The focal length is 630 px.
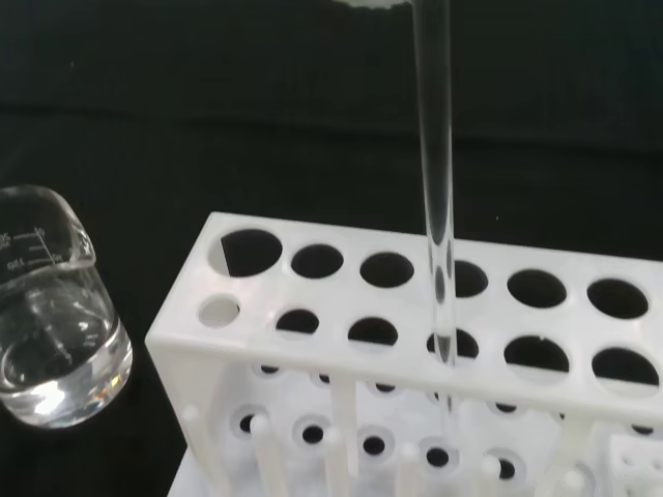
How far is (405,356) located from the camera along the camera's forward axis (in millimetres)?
220

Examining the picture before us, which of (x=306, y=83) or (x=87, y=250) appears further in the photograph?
(x=306, y=83)

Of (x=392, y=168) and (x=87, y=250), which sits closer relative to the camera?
(x=87, y=250)

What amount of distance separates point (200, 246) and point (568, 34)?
1.386ft

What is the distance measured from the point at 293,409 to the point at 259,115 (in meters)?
0.26

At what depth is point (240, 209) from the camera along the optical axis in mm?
413

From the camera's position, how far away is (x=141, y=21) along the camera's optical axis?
611mm

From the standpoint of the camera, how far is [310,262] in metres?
0.27

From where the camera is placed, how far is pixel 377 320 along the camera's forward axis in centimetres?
23.6

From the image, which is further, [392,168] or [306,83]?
[306,83]

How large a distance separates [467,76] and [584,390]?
35.7cm

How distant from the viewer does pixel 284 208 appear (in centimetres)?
41.2

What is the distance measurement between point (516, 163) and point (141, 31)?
375 millimetres

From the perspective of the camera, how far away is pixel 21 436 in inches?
12.04

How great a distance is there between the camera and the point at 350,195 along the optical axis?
0.42 meters

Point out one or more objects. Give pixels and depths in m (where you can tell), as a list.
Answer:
- rack (405, 363): 0.217 m
- rod (435, 185): 0.170 m
- beaker (52, 310)

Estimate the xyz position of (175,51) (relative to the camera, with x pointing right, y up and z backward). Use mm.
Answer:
(-141, 177, -567)

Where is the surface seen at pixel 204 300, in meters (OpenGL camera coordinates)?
(-0.050, -0.020, -0.242)
